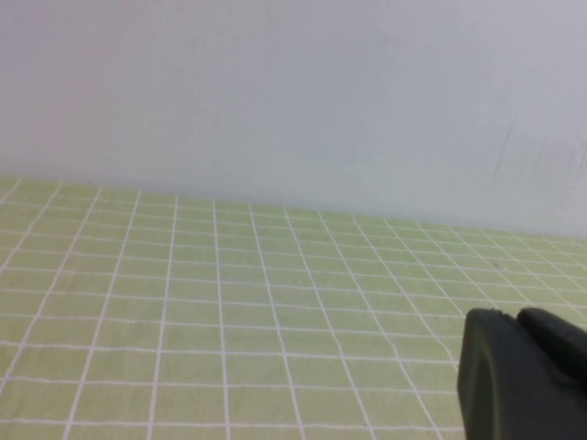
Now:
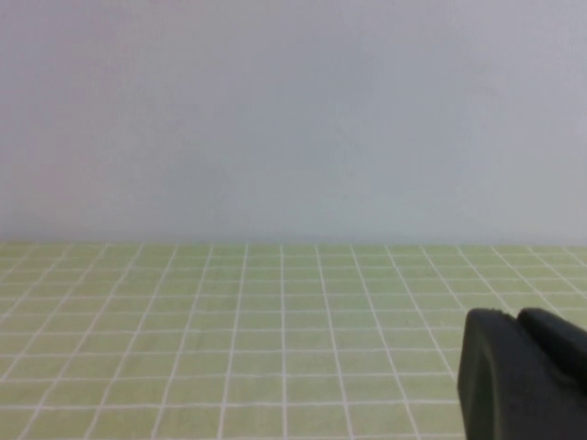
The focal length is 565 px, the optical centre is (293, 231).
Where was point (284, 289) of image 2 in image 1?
[174, 239]
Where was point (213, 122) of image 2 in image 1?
[113, 53]
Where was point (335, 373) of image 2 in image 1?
[217, 324]
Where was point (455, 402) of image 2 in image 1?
[332, 357]
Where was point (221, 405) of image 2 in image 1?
[89, 348]
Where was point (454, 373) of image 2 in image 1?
[336, 332]
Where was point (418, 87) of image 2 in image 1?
[331, 49]
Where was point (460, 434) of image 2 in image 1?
[333, 388]
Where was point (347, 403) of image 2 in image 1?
[225, 353]
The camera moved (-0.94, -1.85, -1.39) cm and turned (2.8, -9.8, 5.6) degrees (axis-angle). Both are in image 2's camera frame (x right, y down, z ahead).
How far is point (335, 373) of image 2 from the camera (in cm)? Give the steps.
In image 1: (217, 324)
Lens distortion: small
Without the rotation = (217, 324) rotated by (-2.8, 9.8, -5.6) degrees = (325, 354)
Parallax in y = 354 − 373 = -19 px
Pixels from centre = 354 − 231 = 123 px
Depth = (focal length × move down − pixels from centre × move ahead) / parallax = (565 × (-1.85) − 123 × (-1.39)) / (-19) = (-1045.25 − (-170.97)) / (-19) = -874.28 / (-19) = 46.0 cm
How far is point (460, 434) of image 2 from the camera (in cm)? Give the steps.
In image 1: (333, 388)
Lens distortion: small
Without the rotation = (333, 388) rotated by (-2.8, 9.8, -5.6) degrees = (451, 414)
Parallax in y = 414 − 434 = -20 px
Pixels from centre = 414 − 231 = 183 px
Depth = (focal length × move down − pixels from centre × move ahead) / parallax = (565 × (-1.85) − 183 × (-1.39)) / (-20) = (-1045.25 − (-254.37)) / (-20) = -790.88 / (-20) = 39.5 cm
